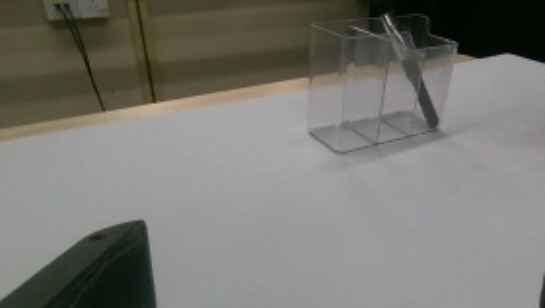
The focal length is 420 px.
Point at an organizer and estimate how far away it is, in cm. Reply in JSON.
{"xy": [382, 75], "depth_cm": 35.2}
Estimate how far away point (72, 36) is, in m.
1.244
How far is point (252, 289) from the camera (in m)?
0.236
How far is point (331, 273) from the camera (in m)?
0.249
